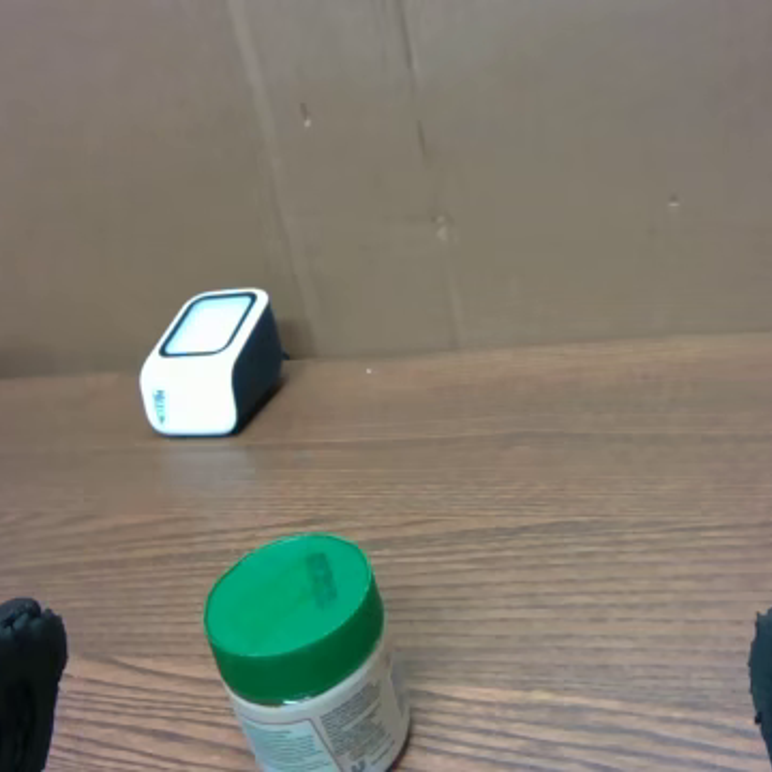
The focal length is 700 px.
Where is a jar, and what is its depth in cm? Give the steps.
Pixel: (309, 672)
Opposite edges: (226, 683), (385, 640)
Size in pixels = √((385 - 226)² + (683 - 640)²) = 165 px
Physical size ≈ 5.9 cm
Depth = focal length · physical size / size in pixels = 700 · 5.9 / 165 = 25.0 cm
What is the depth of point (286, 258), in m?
0.667
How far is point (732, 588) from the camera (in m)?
0.337
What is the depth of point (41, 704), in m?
0.087
